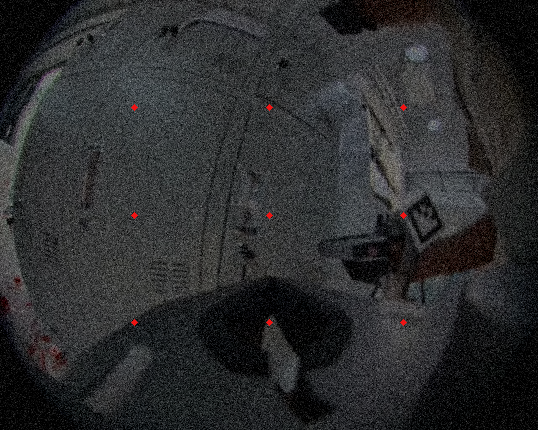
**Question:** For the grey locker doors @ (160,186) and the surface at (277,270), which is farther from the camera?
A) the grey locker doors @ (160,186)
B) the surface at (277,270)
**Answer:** B)

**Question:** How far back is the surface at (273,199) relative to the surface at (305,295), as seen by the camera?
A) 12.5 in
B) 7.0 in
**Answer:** B)

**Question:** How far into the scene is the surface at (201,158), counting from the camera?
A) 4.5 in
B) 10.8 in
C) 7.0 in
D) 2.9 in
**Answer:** C)

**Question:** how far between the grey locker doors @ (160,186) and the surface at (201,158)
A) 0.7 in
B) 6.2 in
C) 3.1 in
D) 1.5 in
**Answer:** C)

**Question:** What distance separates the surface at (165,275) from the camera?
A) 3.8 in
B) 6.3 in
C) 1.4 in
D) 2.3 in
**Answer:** B)

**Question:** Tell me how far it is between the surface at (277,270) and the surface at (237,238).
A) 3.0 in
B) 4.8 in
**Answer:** B)

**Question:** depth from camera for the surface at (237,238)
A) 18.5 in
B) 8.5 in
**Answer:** B)

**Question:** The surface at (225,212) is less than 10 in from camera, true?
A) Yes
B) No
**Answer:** A)

